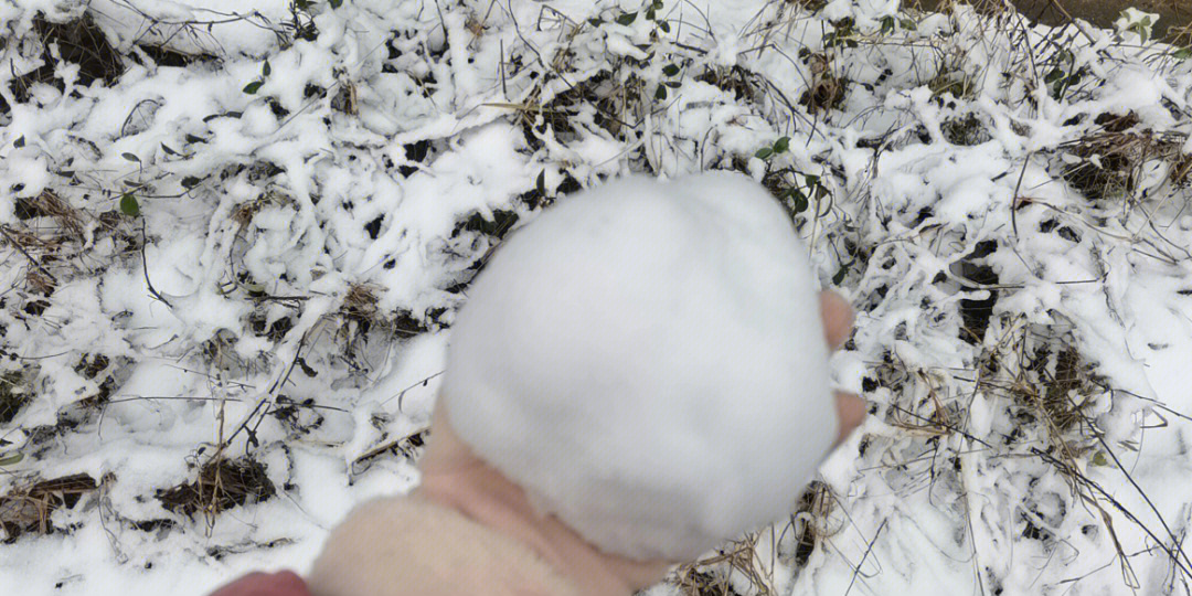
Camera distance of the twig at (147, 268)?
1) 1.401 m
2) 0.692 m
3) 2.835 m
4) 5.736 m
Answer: 2
